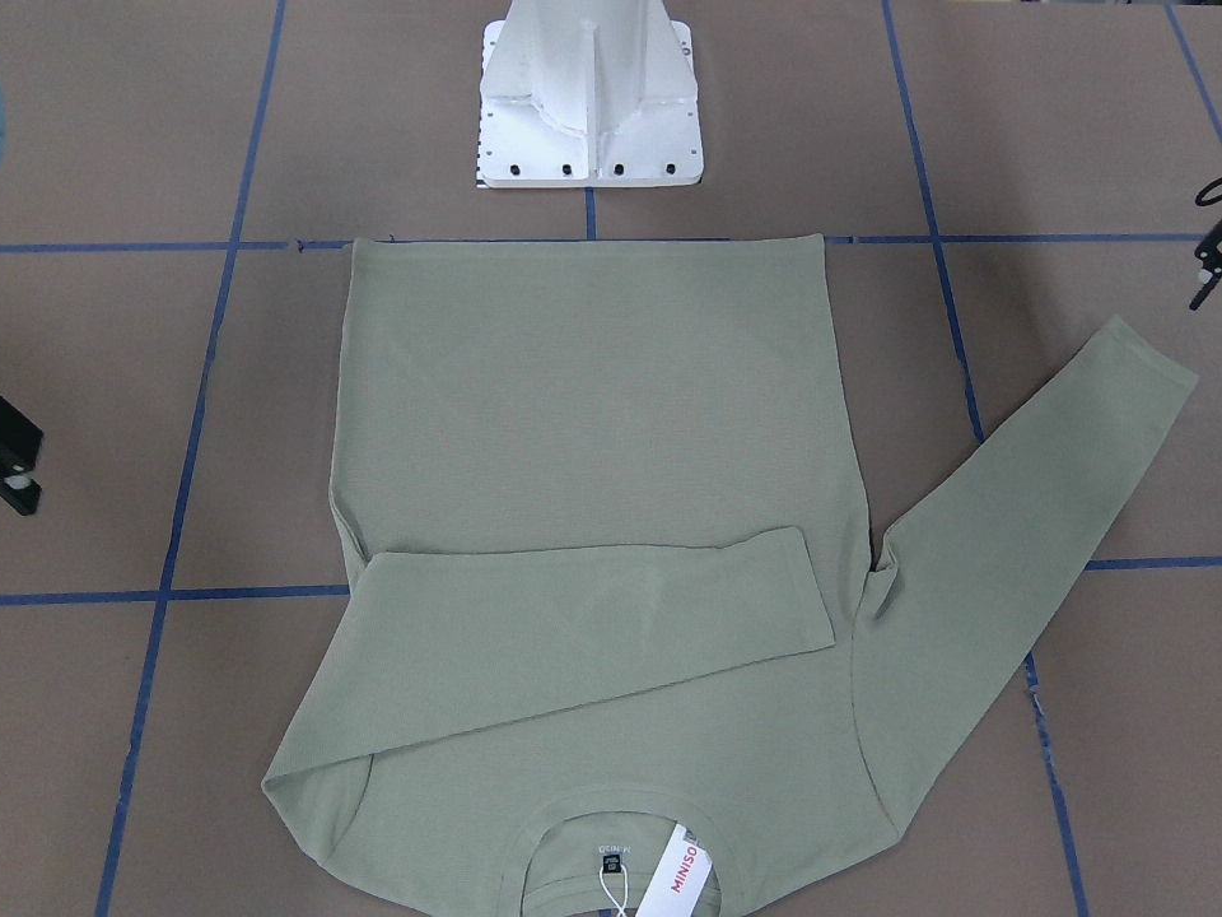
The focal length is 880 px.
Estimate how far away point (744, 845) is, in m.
0.737
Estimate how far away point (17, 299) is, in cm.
93.2
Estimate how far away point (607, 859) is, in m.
0.727
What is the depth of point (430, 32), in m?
1.126
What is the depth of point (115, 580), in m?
0.814
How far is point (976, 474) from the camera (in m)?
0.891
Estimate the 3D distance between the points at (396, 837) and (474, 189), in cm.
69.3
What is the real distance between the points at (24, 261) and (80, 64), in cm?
28.8
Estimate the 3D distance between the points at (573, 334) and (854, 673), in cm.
44.9
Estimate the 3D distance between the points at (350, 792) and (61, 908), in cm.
23.5
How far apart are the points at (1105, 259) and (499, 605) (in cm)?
78.7
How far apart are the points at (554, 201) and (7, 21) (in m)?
0.741
